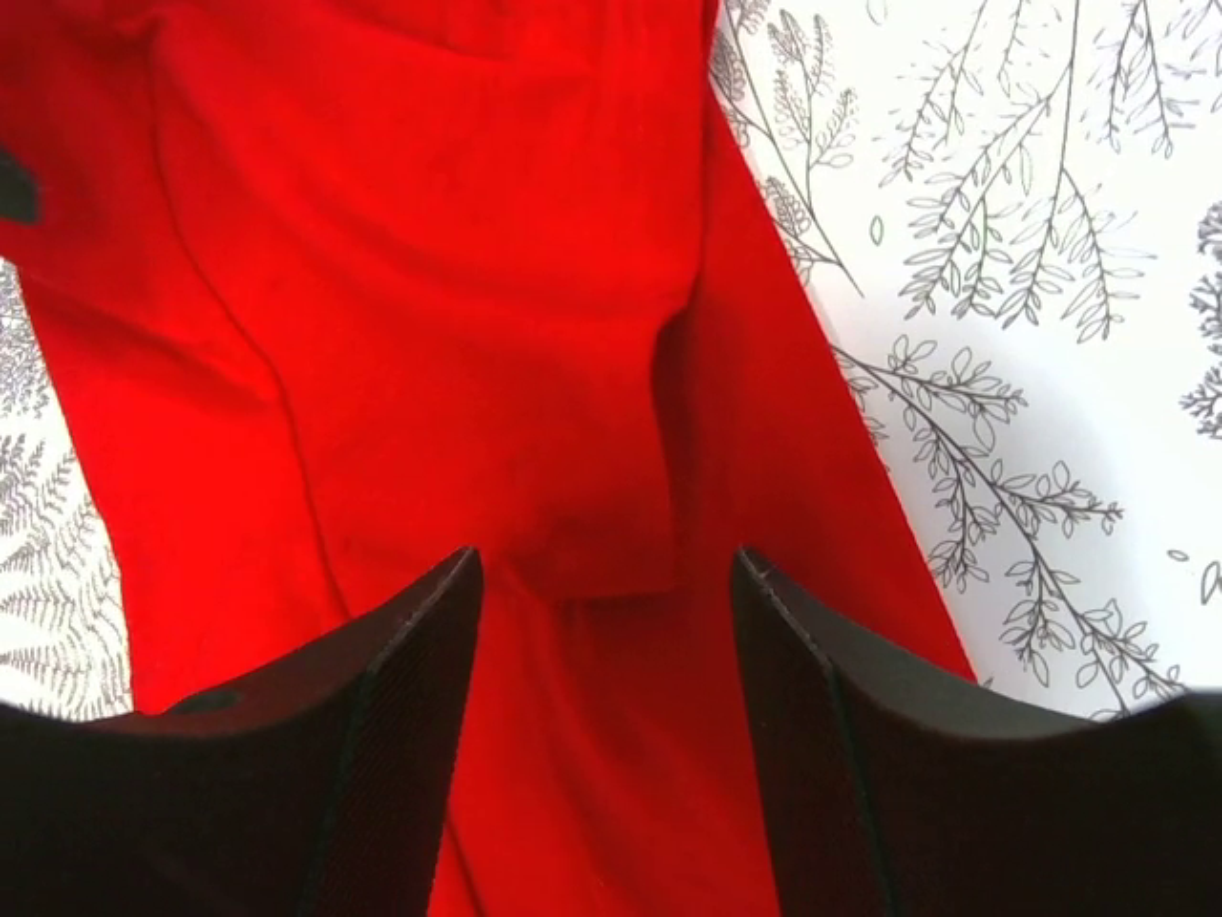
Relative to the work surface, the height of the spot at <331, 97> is 1.5 centimetres.
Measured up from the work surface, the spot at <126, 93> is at 2.3 centimetres.
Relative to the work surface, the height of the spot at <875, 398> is 0.0 centimetres.
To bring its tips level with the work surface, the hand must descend 2.3 centimetres.
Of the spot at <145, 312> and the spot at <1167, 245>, the spot at <1167, 245> is lower.
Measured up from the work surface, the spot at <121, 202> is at 2.4 centimetres.
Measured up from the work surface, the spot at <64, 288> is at 3.0 centimetres.
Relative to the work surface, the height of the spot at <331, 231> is 1.5 centimetres.
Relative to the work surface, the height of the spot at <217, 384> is 1.6 centimetres.
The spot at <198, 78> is 2.3 centimetres above the work surface.
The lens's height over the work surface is 16.0 centimetres.
